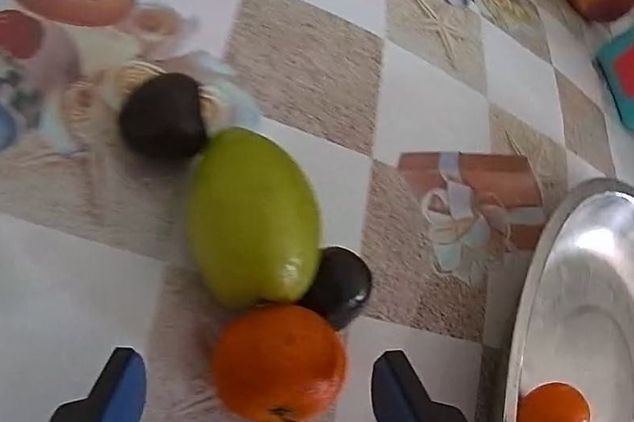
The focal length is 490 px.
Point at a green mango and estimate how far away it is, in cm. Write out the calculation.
Location: (252, 204)
Edge pixels: (253, 133), (253, 303)
Span in the image = 303 − 133 = 170 px
Real span ≈ 4.9 cm
Distance = focal length × real span ÷ span in the image = 490 × 4.9 ÷ 170 = 14.1 cm
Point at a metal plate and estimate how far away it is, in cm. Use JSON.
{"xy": [607, 316], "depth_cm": 22.8}
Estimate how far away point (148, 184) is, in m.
0.16
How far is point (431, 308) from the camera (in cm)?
18.3
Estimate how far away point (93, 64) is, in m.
0.16
